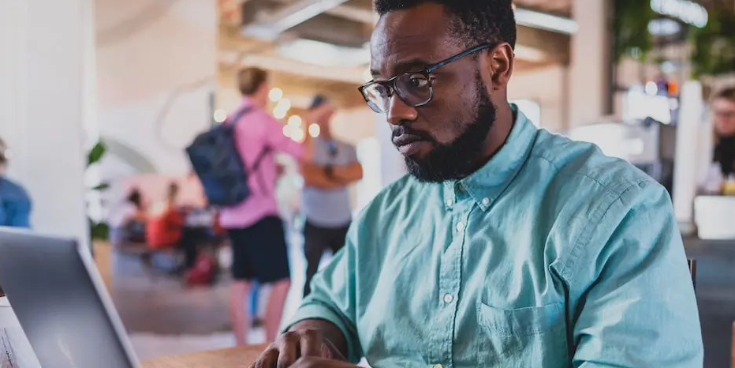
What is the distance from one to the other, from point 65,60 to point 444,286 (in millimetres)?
3170

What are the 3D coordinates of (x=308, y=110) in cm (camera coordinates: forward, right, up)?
(406, -36, 45)

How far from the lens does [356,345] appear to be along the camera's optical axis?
1224mm

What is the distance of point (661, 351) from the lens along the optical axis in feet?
2.57

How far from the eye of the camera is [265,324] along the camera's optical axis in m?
3.59

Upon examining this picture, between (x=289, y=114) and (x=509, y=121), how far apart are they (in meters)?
8.98

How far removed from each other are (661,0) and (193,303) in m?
4.99

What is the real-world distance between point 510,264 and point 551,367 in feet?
0.53

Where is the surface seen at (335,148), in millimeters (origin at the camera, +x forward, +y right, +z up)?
(3980, -194, 219)

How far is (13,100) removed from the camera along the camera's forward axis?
3.59 metres

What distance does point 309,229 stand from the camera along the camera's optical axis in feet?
12.8

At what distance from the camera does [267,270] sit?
3544mm

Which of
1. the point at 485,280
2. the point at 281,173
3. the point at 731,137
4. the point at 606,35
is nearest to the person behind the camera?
the point at 485,280

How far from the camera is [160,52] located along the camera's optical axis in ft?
23.7

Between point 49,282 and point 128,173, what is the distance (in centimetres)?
703

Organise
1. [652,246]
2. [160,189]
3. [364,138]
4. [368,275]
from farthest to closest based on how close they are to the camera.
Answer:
[364,138], [160,189], [368,275], [652,246]

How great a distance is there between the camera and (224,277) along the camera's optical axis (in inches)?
311

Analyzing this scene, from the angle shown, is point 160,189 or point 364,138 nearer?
point 160,189

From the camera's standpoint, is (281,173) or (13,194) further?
(281,173)

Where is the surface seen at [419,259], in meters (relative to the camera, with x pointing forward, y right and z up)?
(1.13, 0.09, -0.13)

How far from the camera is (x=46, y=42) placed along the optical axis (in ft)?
11.6

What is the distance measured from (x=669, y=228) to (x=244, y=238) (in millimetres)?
2922

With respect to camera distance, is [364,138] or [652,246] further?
[364,138]
